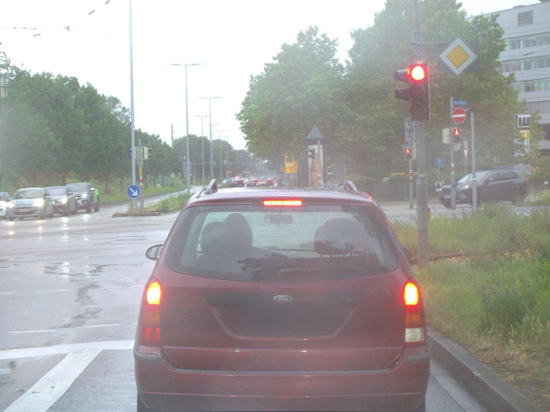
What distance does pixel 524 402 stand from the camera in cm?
755

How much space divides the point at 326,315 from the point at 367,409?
0.52 meters

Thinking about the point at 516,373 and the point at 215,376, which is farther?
the point at 516,373

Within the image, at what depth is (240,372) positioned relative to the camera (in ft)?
20.0

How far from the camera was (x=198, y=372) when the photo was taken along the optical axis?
6.12 m

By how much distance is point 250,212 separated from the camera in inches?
246

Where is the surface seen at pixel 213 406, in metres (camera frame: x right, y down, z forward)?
(-0.31, 1.02, 6.04)

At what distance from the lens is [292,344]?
6.09 m

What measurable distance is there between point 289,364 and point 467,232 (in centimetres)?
1531

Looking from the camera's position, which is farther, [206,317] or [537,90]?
[537,90]

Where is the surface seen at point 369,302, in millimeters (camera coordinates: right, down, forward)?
(486, 496, 6076)

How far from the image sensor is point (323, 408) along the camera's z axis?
5999mm

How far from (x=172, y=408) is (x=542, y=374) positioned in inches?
133

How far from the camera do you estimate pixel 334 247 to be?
617 cm

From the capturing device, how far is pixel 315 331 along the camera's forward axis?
607cm

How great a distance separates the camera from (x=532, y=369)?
8.66 metres

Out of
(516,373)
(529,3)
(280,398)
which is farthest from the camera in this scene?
(516,373)

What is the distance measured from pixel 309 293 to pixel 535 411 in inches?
75.9

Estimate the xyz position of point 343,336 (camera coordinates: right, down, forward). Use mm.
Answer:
(355, 669, 6078)

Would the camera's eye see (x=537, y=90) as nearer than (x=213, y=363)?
No

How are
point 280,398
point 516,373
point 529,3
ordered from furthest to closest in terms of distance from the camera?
point 516,373 > point 529,3 > point 280,398

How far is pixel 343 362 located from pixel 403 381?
0.32 metres

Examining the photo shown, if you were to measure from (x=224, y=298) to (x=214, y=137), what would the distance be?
2.73 feet
